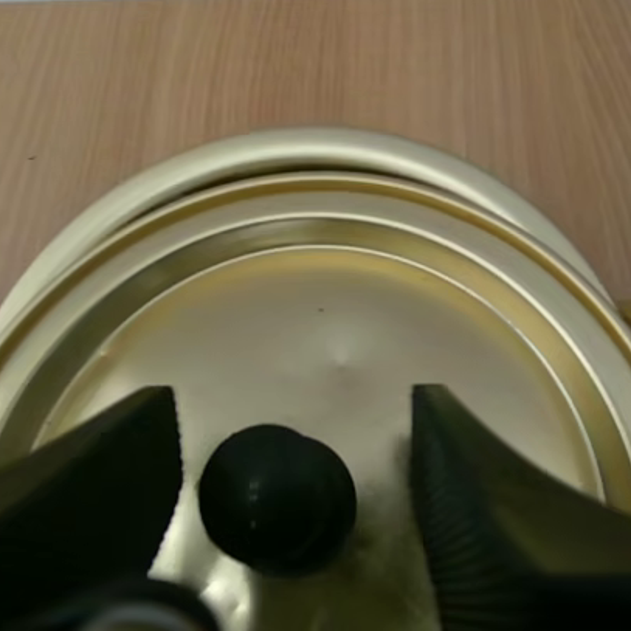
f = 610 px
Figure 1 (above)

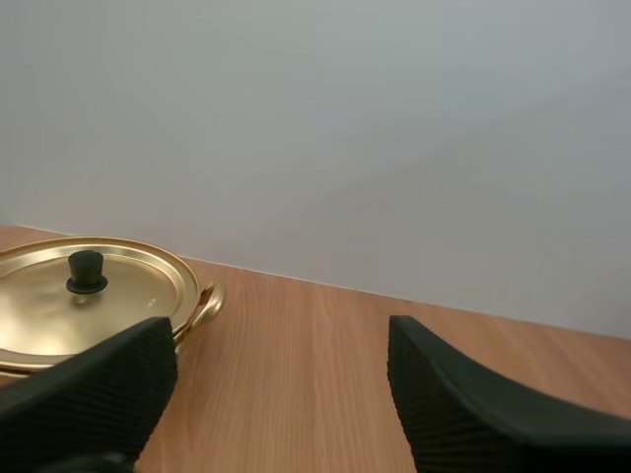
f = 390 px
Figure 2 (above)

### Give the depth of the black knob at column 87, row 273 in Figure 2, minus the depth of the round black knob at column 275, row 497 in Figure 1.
164 millimeters.

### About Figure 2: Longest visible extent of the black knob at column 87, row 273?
30 millimeters.

